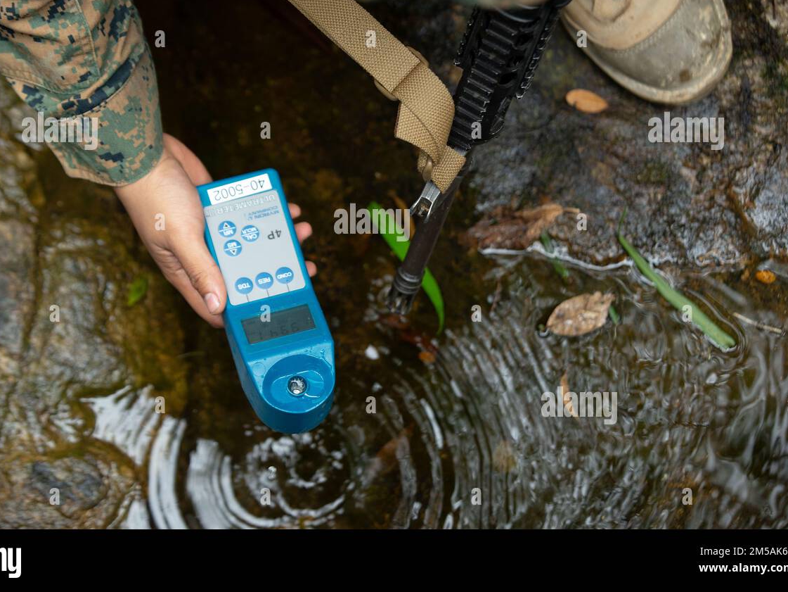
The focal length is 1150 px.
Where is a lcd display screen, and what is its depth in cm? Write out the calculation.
Position in the image: (278, 324)
Edge pixels: (244, 333), (311, 315)
Span in pixels = sqrt((311 - 244)^2 + (333 - 315)^2) = 69 px
Real span: about 5.1 cm
Depth = focal length * real span / span in pixels = 1150 * 5.1 / 69 = 85.0 cm
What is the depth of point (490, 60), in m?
0.739
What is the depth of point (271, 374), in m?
0.842
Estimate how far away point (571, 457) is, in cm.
94.9
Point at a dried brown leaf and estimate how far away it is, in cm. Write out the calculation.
Position in the image: (515, 227)
Edge pixels: (469, 238), (578, 209)
Span in pixels = sqrt((578 - 469)^2 + (238 - 209)^2) = 113 px
Real span: about 10.1 cm
Depth = focal length * real span / span in pixels = 1150 * 10.1 / 113 = 102.8 cm
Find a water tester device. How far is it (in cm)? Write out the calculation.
Position in the image: (268, 301)
Edge pixels: (235, 177), (301, 431)
Span in pixels = sqrt((301 - 235)^2 + (431 - 177)^2) = 262 px
Real span: about 20.1 cm
Depth = focal length * real span / span in pixels = 1150 * 20.1 / 262 = 88.2 cm
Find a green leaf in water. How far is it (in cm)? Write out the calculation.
Position in the image: (401, 254)
Edge pixels: (370, 202), (444, 326)
Span in pixels = sqrt((444 - 370)^2 + (326 - 202)^2) = 144 px
Real span: about 12.9 cm
Depth = focal length * real span / span in pixels = 1150 * 12.9 / 144 = 103.0 cm
